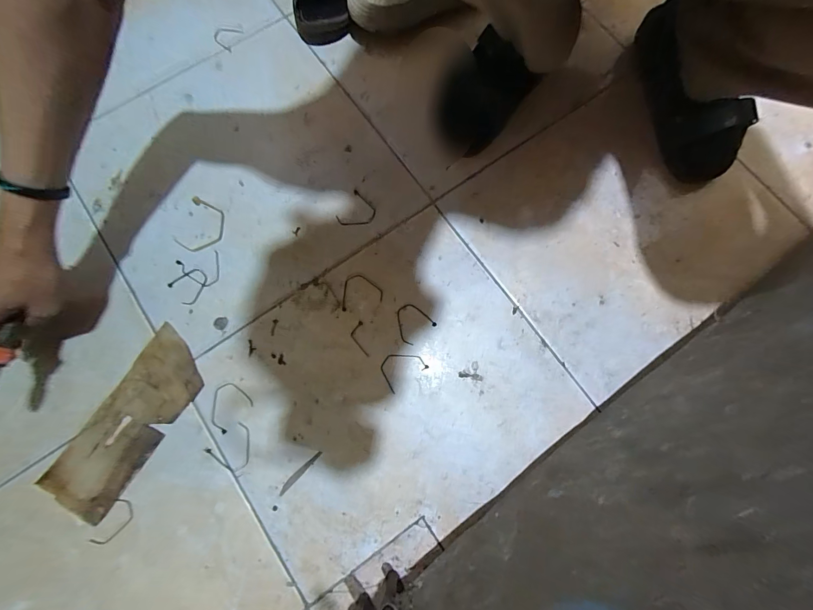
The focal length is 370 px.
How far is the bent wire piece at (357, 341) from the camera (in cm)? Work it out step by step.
Edge pixels: (359, 320), (366, 357)
Physical size ≈ 4.7 cm
Size in the image = √((366 − 359)² + (357 − 320)²) = 38 px
Depth = focal length × physical size / size in the image = 370 × 4.7 / 38 = 45.8 cm
